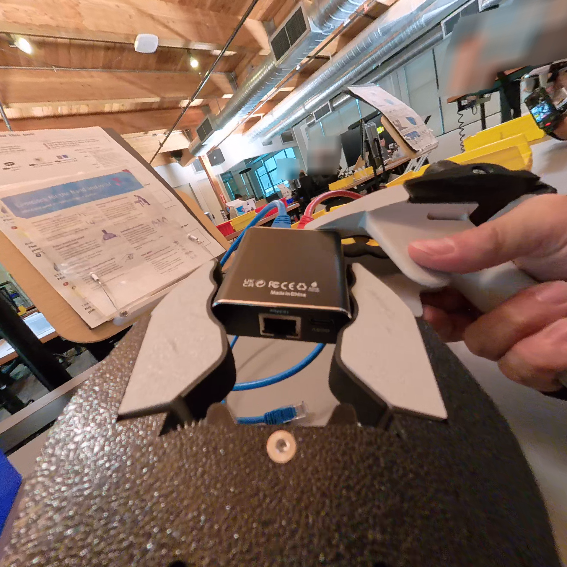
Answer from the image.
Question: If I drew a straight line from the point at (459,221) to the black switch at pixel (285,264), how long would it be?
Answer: Somewhere around 9.9 cm.

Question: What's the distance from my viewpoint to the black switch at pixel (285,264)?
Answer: About 10.4 cm.

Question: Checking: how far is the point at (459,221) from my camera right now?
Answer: I'd say 12.7 cm.

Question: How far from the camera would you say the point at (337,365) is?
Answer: It's 7.1 cm away.

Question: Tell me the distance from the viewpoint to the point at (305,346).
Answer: I'd estimate 30.4 cm.

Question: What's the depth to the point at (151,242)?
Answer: Its depth is about 47.1 cm.

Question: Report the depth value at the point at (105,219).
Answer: 44.9 cm, roughly.

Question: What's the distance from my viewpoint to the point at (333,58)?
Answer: Around 493.6 cm.

